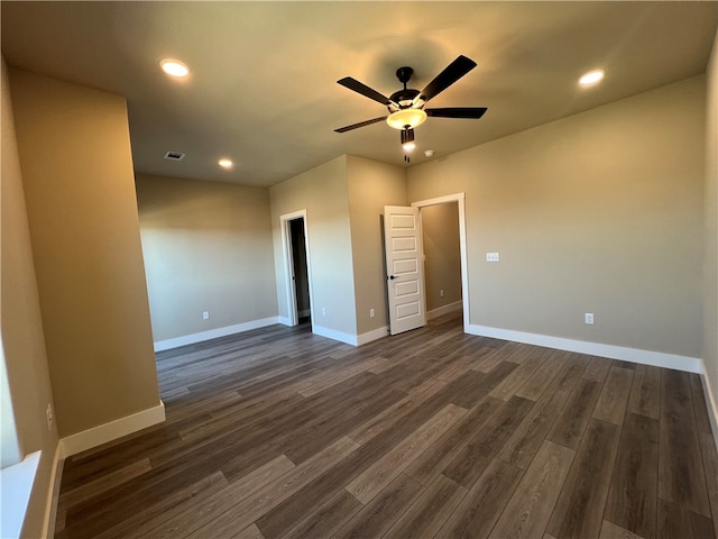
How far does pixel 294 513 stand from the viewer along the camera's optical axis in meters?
1.55

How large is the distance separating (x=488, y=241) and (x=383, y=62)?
9.25ft

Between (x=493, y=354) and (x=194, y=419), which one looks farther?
(x=493, y=354)

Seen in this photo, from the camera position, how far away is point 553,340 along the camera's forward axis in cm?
360

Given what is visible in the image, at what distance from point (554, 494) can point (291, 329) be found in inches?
178

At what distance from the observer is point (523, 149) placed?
3680mm

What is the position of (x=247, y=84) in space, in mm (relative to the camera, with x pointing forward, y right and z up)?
(2312, -897, 1484)

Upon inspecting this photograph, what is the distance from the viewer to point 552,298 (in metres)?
3.59

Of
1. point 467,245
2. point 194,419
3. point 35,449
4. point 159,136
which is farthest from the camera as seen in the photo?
point 467,245

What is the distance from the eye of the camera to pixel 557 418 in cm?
222

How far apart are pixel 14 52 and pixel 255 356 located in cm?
349

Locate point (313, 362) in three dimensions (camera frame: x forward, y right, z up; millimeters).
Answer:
(3709, -586, -1194)

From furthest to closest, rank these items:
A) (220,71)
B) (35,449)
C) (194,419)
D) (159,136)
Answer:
(159,136)
(194,419)
(220,71)
(35,449)

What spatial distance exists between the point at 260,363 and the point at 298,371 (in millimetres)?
650

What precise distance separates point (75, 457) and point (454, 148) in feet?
16.8

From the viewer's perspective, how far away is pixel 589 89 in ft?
8.89

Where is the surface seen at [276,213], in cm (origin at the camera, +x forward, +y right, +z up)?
(564, -162, 109)

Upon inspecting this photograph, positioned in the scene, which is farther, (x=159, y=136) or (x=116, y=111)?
(x=159, y=136)

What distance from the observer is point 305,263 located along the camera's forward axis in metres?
6.57

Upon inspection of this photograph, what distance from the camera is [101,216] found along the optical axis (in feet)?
7.41

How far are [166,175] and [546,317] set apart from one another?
233 inches

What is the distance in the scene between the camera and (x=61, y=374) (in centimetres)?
214

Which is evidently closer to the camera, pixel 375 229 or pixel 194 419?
pixel 194 419
